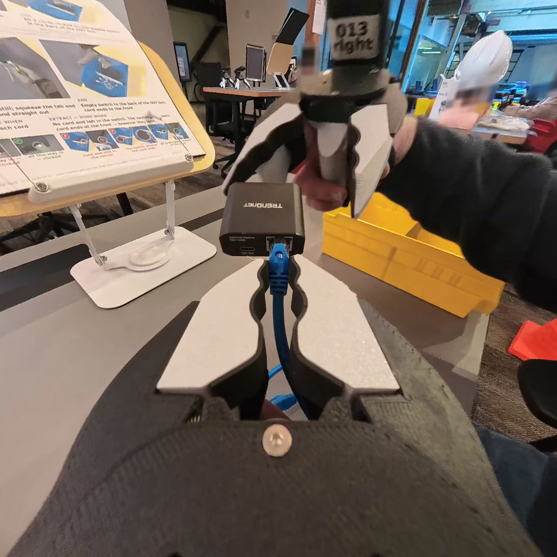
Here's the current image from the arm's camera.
> If I drew a straight line from the black switch @ (x=262, y=211) to the captioned instruction sheet @ (x=90, y=105), how long would it be in centimeters? Roughly is fine. Don't use digits.
thirty-seven centimetres
> Estimate how far pixel (x=56, y=276) lies from pixel (x=250, y=323) in the physical scene. Give it in centimeters. Roughly is fine. Don't use digits.
fifty-one centimetres
> Measure how far pixel (x=0, y=240) and pixel (x=16, y=291) are from each other. Give it in centimeters. Roughly is fine. Don't use digits.
one hundred seventy-seven centimetres
> Can you tell how far the black switch @ (x=262, y=211) is from the camera in centimeters? Roughly is fine. Don't use digits.
fifteen centimetres
> Give me the depth of the captioned instruction sheet @ (x=90, y=105). Give it in centimeters. Roughly is fine. Don't use digits.
thirty-three centimetres
> From the camera, how far is pixel (x=267, y=524) in centimeters? Roughly is fine. Don't use digits.
four centimetres
> am i right that pixel (x=274, y=189) is further from camera than pixel (x=250, y=323)
yes
> What's the camera depth reading for pixel (x=0, y=240) in centimeters? Roughly is fine. Don't use digits.
one hundred fifty centimetres
